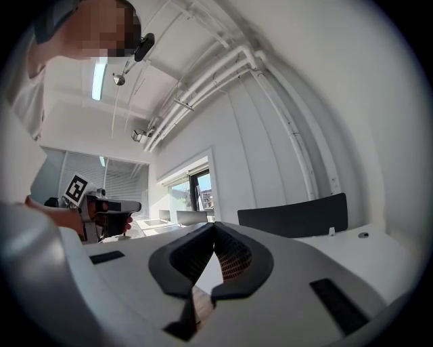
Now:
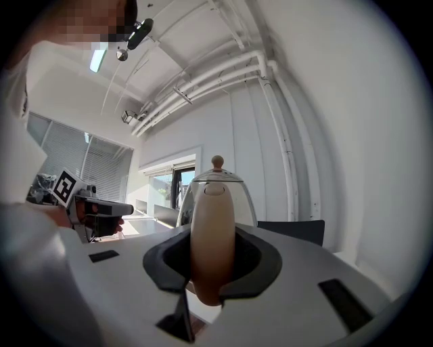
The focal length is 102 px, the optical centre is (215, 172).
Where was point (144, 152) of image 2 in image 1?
[159, 165]
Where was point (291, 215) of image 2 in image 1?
[311, 194]
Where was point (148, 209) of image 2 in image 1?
[171, 217]
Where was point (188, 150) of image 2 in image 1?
[199, 153]
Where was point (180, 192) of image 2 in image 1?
[199, 196]
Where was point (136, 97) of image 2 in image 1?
[141, 116]
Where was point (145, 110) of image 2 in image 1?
[152, 126]
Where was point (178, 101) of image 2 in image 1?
[181, 111]
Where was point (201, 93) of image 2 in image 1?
[200, 98]
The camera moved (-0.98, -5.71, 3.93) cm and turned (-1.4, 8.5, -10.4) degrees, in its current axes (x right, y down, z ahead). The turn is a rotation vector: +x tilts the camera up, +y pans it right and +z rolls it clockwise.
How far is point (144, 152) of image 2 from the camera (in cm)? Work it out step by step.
Match in image 1: (159, 165)
Lens distortion: too large to triangulate
Depth ≈ 251.0 cm
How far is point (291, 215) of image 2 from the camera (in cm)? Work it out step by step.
Match in image 1: (311, 194)
Lens distortion: too large to triangulate
Depth ≈ 68.4 cm
